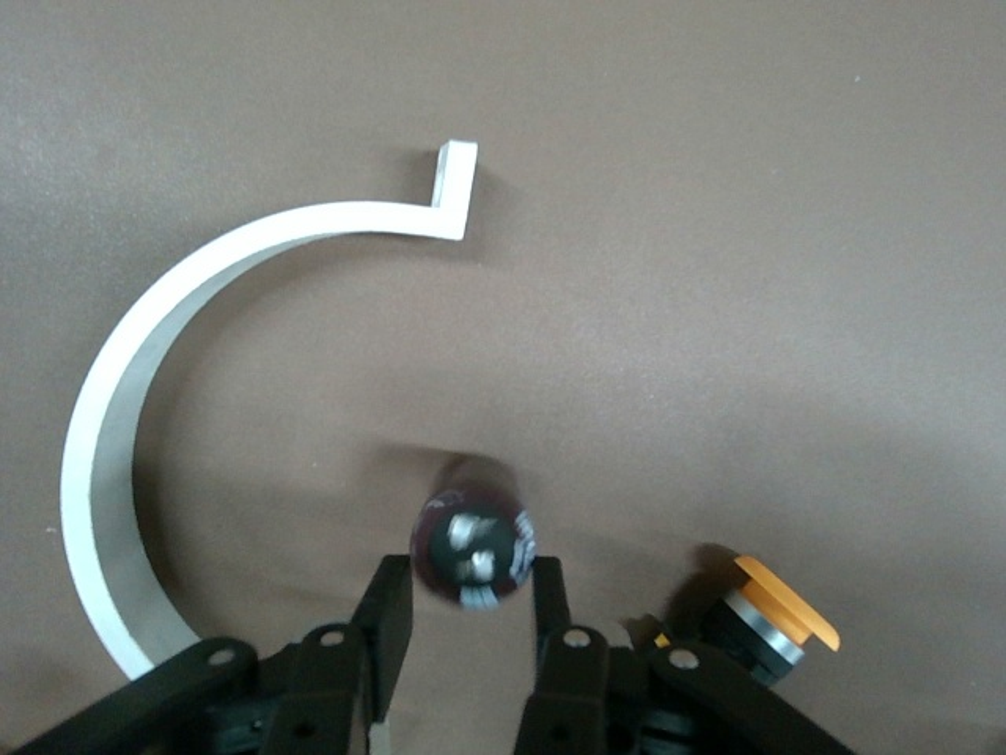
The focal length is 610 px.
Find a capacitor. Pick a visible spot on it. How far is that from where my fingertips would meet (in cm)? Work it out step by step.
Where the fingertips would meet: pixel (469, 614), depth ≈ 16.4 cm
Capacitor: pixel (472, 548), depth ≈ 14.2 cm
Forward = object depth - fingertip depth = 14.2 - 16.4 = -2.2 cm
Right of the fingertips ≈ 0.2 cm
Down from the fingertips ≈ -2.4 cm
Straight-line distance = sqrt(forward^2 + right^2 + down^2) = sqrt((-2.2)^2 + 0.2^2 + (-2.4)^2) = 3.3 cm
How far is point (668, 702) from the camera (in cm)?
10.4
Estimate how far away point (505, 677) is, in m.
0.203
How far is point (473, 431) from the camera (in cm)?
19.1
